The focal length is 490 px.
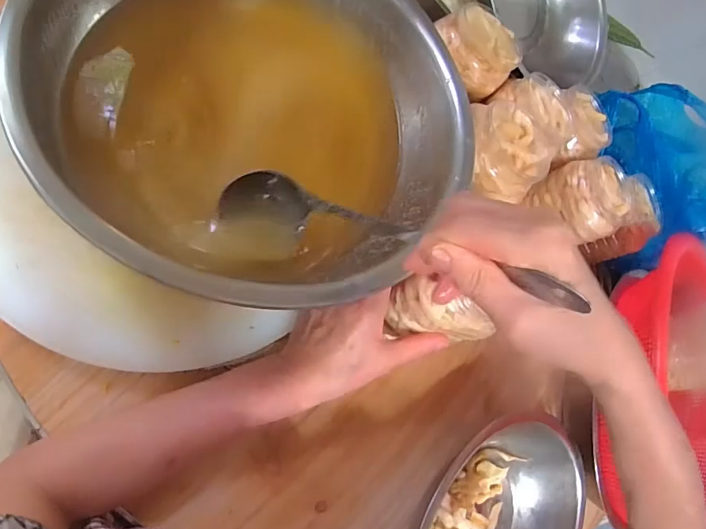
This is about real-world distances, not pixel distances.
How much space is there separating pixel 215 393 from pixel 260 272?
10.0 cm

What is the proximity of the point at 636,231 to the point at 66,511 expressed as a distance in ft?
2.331

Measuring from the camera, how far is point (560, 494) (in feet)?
1.683

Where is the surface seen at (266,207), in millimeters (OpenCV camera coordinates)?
(-64, -43, 363)

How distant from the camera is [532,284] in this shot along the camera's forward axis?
0.235 meters

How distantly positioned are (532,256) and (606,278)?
0.598 m

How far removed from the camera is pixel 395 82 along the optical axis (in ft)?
1.541

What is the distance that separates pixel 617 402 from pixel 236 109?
0.363 m

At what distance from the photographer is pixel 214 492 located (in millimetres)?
369

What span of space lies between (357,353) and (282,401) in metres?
0.068

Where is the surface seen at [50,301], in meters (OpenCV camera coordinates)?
(-0.225, 0.025, 0.314)

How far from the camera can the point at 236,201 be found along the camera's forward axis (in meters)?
0.351

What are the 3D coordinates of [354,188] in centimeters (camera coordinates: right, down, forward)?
(0.3, -7.1, 44.9)

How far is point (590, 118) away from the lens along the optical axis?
553 mm

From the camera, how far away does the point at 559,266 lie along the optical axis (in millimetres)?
221

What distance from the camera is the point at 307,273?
1.256 feet

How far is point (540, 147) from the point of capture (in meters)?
0.466

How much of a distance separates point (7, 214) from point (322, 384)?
283 mm
